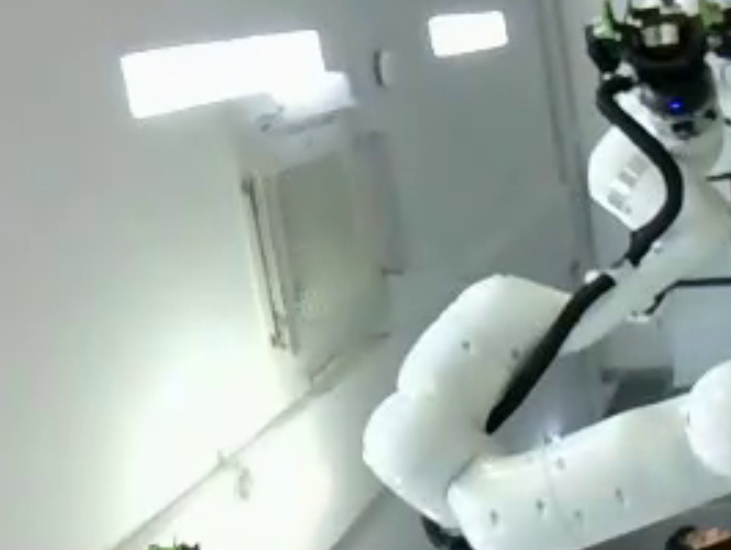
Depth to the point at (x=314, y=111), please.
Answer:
341.3 cm, roughly.
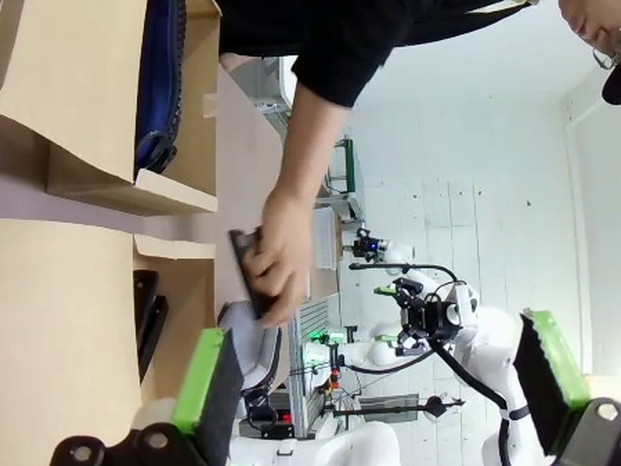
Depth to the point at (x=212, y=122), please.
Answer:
53.0 cm, roughly.
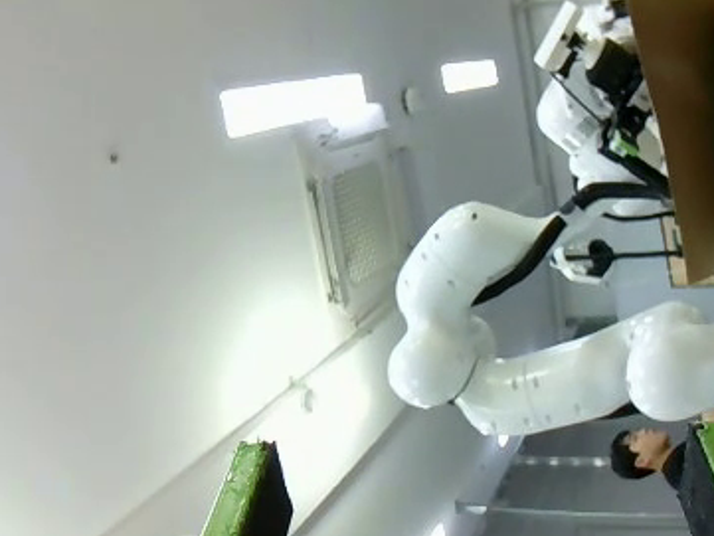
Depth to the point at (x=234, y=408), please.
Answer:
261.2 cm, roughly.
